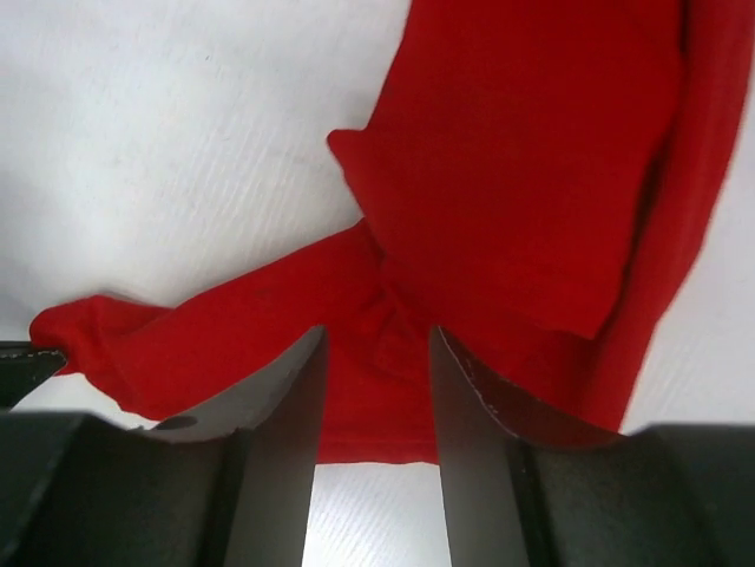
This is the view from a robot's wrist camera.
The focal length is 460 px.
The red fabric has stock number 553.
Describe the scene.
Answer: A crumpled piece of red fabric lies on a plain white surface, seen from above. Two dark gripper fingers reach in from the bottom of the view, and another dark, pointed object touches the fabric at the left edge.
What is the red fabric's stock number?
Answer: The red fabric's stock number is 553.
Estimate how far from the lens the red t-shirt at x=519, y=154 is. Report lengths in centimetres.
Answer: roughly 20.0 cm
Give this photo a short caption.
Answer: Red fabric beneath a gripper
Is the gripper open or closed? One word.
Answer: Open
